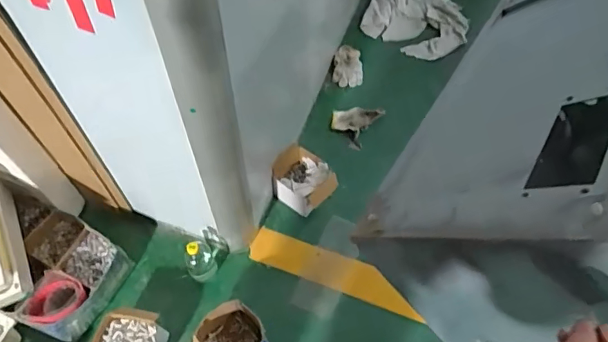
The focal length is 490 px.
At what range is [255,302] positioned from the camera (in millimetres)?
1309

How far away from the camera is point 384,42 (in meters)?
1.898

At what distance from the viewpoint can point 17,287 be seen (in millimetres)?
1104

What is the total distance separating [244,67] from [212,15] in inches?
7.64

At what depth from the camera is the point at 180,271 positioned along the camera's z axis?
1357mm

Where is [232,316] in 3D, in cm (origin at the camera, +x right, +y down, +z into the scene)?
(-18.8, 38.1, 128.1)

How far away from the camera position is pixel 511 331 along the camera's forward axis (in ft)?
1.773

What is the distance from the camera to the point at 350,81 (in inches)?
69.33

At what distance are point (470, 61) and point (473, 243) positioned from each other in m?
0.379

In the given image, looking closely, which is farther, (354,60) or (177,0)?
(354,60)

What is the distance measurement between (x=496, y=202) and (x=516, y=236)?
2.34 inches

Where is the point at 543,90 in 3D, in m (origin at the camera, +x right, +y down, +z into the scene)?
(0.277, -0.093, 0.566)

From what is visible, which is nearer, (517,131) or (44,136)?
(517,131)

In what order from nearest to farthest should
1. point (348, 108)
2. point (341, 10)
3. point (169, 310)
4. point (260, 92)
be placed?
point (260, 92) < point (169, 310) < point (348, 108) < point (341, 10)

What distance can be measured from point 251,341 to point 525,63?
961mm

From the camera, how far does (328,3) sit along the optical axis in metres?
1.887

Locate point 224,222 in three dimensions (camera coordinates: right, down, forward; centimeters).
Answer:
(-20.9, 13.6, 129.0)

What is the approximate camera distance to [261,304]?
130.5cm

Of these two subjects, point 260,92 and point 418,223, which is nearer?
point 418,223

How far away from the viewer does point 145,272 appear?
136.3cm

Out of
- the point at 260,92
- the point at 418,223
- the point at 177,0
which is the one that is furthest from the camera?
the point at 260,92

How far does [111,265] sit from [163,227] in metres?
0.208

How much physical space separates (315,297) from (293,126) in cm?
56.6
